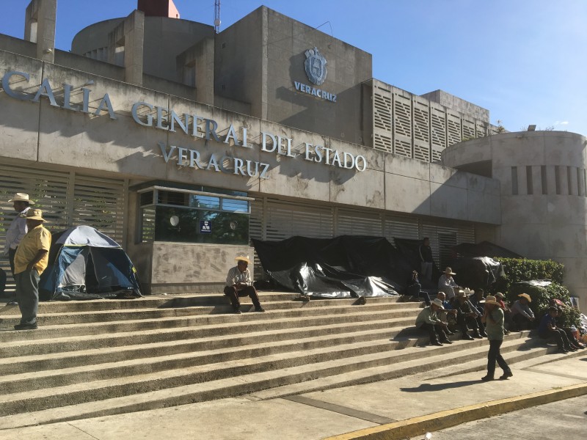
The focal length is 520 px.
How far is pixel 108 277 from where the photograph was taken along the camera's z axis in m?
9.91

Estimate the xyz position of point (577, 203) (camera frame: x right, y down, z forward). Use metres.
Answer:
(11.95, -0.70, 21.73)

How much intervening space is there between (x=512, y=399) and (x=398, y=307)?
5561 mm

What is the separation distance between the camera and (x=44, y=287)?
900 cm

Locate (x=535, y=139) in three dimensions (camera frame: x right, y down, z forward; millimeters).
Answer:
(10235, -3401, 21828)

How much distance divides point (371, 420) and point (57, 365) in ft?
13.9

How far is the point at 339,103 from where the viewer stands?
23.7 metres

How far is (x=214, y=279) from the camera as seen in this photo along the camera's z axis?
12.4 metres

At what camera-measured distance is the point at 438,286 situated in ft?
49.9

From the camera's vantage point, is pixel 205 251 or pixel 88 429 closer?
pixel 88 429

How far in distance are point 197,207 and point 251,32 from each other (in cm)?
1135

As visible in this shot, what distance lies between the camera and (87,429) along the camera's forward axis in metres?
5.57

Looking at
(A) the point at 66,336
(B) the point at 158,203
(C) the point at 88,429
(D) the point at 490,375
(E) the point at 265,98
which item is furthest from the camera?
(E) the point at 265,98

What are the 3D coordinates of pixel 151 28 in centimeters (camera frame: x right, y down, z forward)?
(-612, -824, 2223)

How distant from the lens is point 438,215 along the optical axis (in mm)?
19469

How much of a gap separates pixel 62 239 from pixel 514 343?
35.1 ft

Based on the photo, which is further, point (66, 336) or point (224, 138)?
point (224, 138)

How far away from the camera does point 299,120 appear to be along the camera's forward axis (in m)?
21.9

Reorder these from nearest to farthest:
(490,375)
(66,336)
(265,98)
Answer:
(66,336) < (490,375) < (265,98)

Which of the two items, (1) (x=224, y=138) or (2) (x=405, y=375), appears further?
(1) (x=224, y=138)

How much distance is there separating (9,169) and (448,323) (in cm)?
1034

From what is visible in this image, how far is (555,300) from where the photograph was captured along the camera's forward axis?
47.7ft

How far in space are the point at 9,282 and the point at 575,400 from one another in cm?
1100
